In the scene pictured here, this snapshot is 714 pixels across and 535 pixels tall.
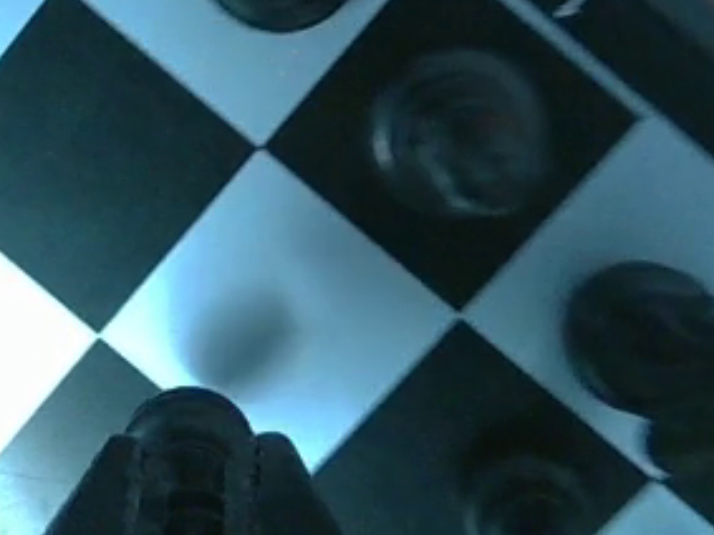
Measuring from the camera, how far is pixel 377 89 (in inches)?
4.62

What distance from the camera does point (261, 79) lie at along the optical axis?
11.6cm

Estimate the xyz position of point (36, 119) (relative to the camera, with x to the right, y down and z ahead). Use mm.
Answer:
(-39, -18, 116)

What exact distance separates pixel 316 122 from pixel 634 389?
4.6cm

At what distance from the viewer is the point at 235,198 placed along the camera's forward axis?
12.0 centimetres

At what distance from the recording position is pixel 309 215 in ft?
0.397

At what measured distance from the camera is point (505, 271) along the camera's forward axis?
124mm

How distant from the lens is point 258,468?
8.2 cm

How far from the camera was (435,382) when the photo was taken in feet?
0.417

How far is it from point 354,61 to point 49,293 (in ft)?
0.157

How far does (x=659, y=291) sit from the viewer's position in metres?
0.118

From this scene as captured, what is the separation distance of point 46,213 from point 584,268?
0.065m

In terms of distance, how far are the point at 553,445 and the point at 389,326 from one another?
25 mm

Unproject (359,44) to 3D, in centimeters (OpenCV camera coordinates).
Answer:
(0.0, -2.6, 11.6)

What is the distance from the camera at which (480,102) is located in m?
0.100

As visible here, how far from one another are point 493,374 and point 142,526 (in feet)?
0.208

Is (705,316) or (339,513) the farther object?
(339,513)

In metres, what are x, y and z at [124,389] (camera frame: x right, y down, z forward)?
(-0.029, 0.016, 0.126)

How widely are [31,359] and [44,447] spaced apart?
12 mm
